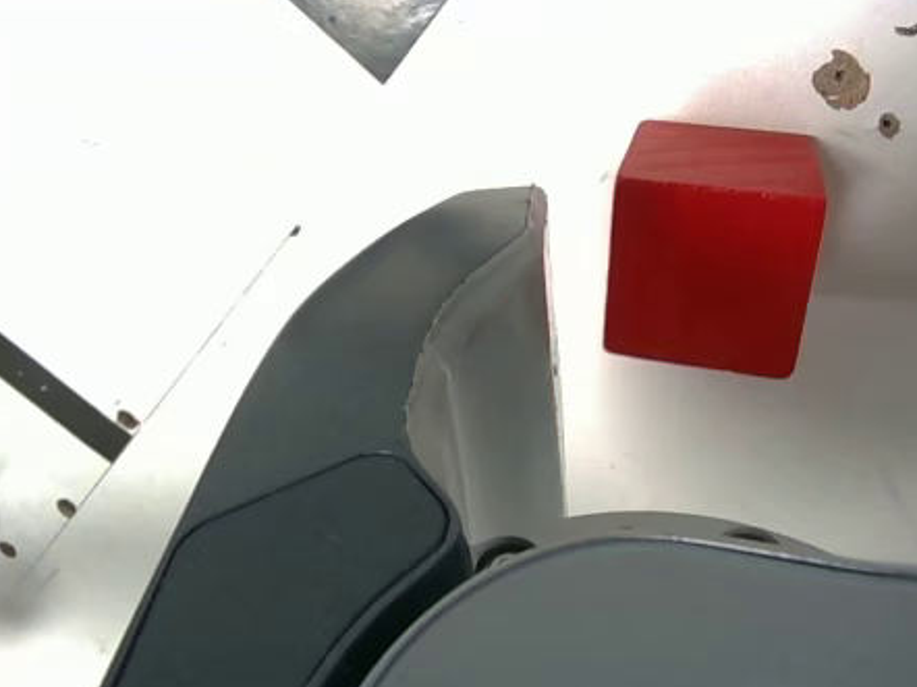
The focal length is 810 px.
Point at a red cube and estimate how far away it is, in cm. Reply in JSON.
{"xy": [716, 245], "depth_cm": 15.5}
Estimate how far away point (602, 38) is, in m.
0.184
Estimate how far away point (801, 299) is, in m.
0.157
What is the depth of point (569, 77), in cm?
19.0
